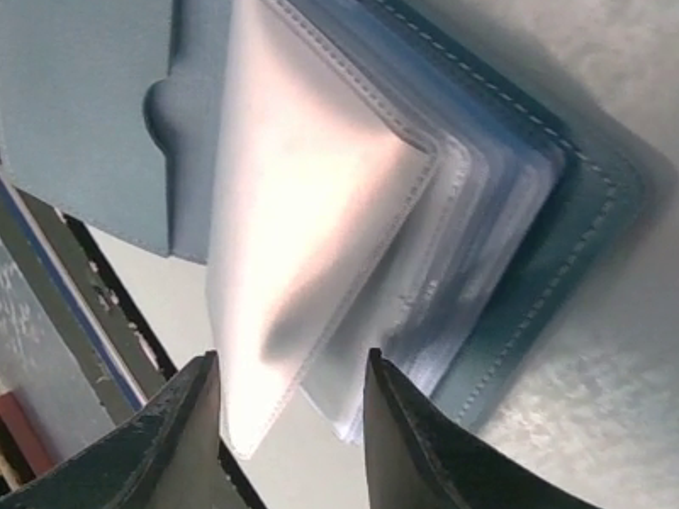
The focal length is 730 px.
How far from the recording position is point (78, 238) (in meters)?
0.327

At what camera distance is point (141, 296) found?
0.299 m

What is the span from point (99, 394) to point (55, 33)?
283 mm

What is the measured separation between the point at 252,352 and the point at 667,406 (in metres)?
0.080

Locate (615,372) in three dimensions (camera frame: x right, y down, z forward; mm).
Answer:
(47, 21, 128)

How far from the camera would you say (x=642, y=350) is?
0.122m

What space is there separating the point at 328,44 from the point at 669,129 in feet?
0.177

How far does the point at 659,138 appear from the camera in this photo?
0.344ft

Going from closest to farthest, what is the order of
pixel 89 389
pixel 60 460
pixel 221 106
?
1. pixel 221 106
2. pixel 89 389
3. pixel 60 460

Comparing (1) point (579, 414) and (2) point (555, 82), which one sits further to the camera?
(1) point (579, 414)

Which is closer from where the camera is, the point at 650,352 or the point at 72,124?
the point at 650,352

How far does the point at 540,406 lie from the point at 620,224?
0.153ft

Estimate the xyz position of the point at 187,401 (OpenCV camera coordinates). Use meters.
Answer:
(-0.024, 0.023, 0.112)

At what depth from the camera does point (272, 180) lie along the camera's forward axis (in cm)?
13.8

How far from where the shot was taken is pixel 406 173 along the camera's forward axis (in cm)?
11.9

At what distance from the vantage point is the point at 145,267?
282mm

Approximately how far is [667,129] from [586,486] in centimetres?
7.6

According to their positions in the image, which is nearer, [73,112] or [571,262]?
[571,262]

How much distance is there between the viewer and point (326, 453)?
23.1cm

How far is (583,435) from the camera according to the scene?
14.0cm

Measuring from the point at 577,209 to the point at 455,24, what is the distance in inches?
1.42

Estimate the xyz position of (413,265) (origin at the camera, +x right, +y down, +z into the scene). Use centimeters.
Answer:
(1.3, 0.2, 13.1)

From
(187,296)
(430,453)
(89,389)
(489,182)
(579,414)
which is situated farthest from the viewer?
(89,389)
